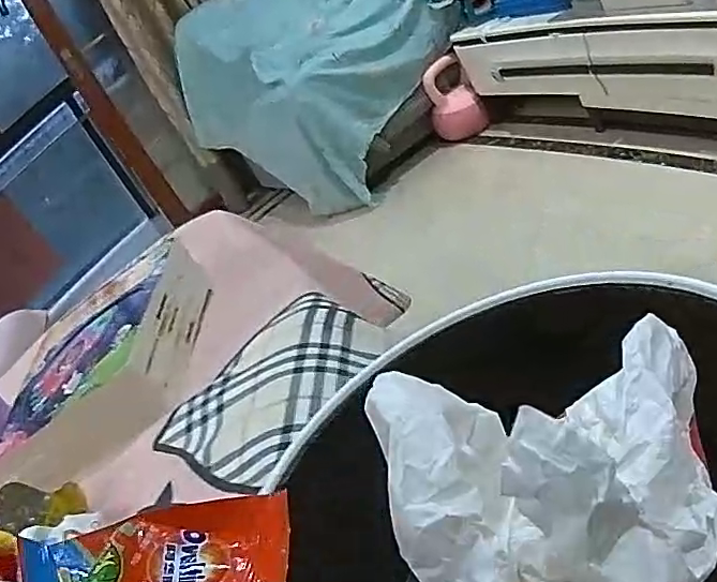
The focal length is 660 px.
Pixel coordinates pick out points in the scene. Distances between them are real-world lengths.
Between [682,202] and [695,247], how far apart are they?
0.156m

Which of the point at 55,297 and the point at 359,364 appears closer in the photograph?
the point at 359,364

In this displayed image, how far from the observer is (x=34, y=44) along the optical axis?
131.77 inches

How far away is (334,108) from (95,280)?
2365 mm

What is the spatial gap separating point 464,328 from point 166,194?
269.8cm

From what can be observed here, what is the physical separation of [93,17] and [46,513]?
264.8cm

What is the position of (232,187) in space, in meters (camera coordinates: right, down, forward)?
(-0.526, -0.427, 2.651)

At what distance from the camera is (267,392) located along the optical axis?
0.346 m

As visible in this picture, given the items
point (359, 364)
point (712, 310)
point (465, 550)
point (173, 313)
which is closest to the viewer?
point (465, 550)

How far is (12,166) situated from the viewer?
11.572 ft

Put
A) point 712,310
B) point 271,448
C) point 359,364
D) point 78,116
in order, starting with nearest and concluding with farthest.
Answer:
point 712,310, point 271,448, point 359,364, point 78,116

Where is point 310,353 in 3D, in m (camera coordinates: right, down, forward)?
(-0.027, 0.033, 0.363)

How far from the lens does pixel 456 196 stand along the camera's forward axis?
1639 mm

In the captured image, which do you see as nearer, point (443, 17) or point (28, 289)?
point (443, 17)

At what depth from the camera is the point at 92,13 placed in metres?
2.430

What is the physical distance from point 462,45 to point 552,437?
5.942 feet

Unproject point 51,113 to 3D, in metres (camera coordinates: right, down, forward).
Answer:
(-1.881, -1.101, 3.567)

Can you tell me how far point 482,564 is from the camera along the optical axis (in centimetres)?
9.0

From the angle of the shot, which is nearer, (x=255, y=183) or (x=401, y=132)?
(x=401, y=132)

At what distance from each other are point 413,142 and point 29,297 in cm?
278.0

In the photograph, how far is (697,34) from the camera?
104.5 centimetres

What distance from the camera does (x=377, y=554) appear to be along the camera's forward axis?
237mm

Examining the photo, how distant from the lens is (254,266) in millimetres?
563
